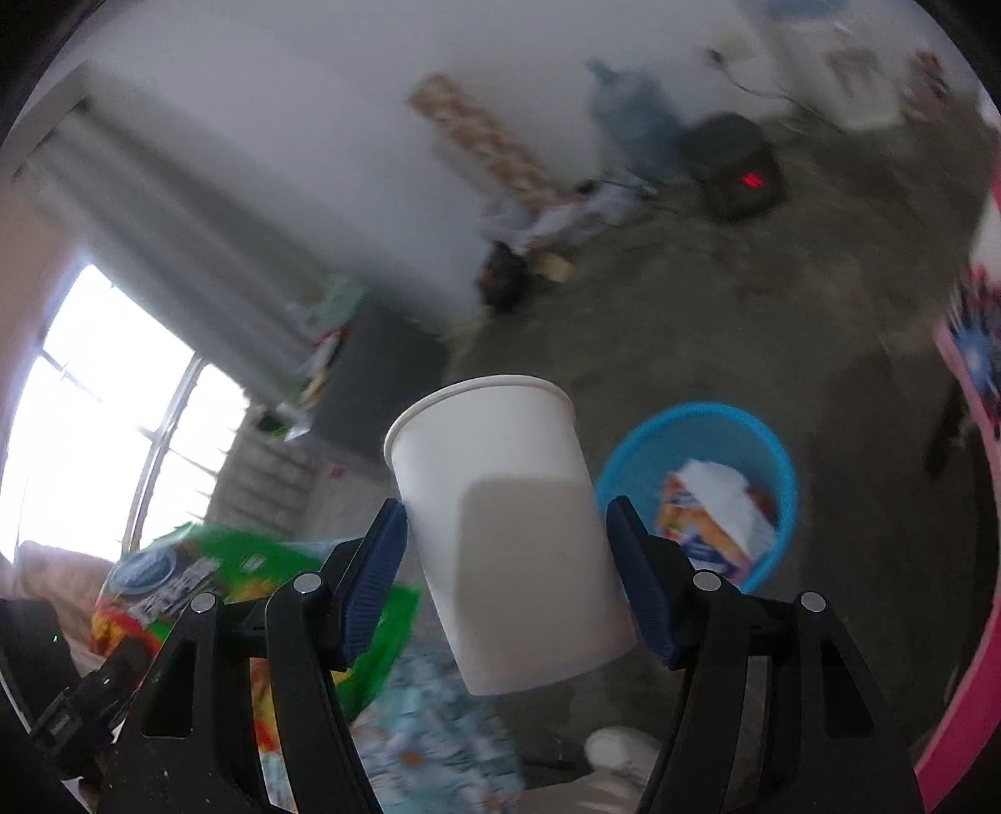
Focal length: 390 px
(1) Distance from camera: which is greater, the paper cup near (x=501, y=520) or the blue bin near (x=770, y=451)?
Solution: the blue bin
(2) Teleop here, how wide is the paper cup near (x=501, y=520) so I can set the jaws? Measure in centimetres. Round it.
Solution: 5 cm
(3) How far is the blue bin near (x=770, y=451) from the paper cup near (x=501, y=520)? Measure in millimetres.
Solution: 349 mm
